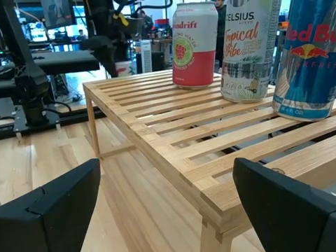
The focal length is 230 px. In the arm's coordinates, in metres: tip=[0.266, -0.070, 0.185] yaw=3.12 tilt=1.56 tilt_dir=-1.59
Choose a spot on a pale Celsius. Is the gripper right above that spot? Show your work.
Pale Celsius: at (248, 48)
Where the gripper would land: (170, 218)
Offset right in the image ≈ 0.103 m
Offset up in the image ≈ 0.171 m
Image right, in the arm's axes = (cos(yaw), sin(yaw)) = (cos(3.12), sin(3.12)) = (-1.000, 0.022)
Image up, in the arm's axes = (-sin(yaw), cos(yaw)) = (-0.022, -1.000)
Move = offset right · image right + offset up · image up = 0.103 · (-1.000, 0.022) + 0.171 · (-0.022, -1.000) = (-0.107, -0.169) m
Target = tip + move = (0.266, -0.070) + (-0.107, -0.169) = (0.159, -0.239) m
Length of the move = √((-0.107)² + (-0.169)²) = 0.200 m
Lined up (within 0.02 m)? 0.200 ≥ 0.02, so no
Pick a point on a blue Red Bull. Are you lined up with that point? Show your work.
Blue Red Bull: at (315, 56)
Where the gripper would land: (170, 218)
Offset right in the image ≈ 0.138 m
Offset up in the image ≈ 0.110 m
Image right, in the arm's axes = (cos(yaw), sin(yaw)) = (cos(3.12), sin(3.12)) = (-1.000, 0.022)
Image up, in the arm's axes = (-sin(yaw), cos(yaw)) = (-0.022, -1.000)
Move = offset right · image right + offset up · image up = 0.138 · (-1.000, 0.022) + 0.110 · (-0.022, -1.000) = (-0.140, -0.107) m
Target = tip + move = (0.266, -0.070) + (-0.140, -0.107) = (0.126, -0.177) m
Length of the move = √((-0.140)² + (-0.107)²) = 0.176 m
Lined up (within 0.02 m)? 0.176 ≥ 0.02, so no
